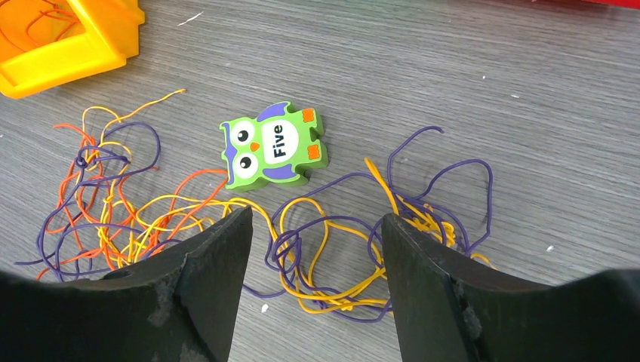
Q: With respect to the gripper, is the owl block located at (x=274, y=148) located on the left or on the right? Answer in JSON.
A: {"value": "left"}
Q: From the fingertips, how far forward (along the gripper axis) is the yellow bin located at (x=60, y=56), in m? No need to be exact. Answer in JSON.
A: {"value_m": 0.15}
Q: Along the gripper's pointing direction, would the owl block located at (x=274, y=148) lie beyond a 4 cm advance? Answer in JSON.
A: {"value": true}
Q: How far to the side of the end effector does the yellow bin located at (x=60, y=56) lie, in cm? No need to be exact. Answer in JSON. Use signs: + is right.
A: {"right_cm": -20}
